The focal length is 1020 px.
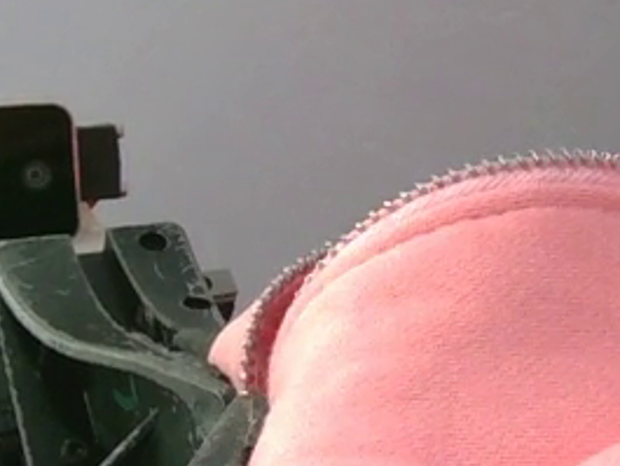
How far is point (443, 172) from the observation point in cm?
77.8

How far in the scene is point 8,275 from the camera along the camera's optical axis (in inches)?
10.04

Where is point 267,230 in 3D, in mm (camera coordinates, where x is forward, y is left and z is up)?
(774, 32, 1)

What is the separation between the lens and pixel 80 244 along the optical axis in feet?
0.933

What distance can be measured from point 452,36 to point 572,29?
92 millimetres

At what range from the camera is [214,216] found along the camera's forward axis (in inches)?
30.29

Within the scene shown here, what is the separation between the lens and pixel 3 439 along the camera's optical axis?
0.794 ft

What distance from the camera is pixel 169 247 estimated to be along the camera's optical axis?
0.278 meters

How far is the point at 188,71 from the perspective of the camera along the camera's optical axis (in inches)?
29.47

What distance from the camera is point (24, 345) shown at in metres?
0.250

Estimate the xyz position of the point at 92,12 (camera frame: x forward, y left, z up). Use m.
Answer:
(0.735, 0.154, 0.155)

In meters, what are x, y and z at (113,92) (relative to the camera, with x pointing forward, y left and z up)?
(0.747, 0.142, 0.101)

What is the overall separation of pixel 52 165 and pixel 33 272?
0.054 metres

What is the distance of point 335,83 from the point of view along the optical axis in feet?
2.490
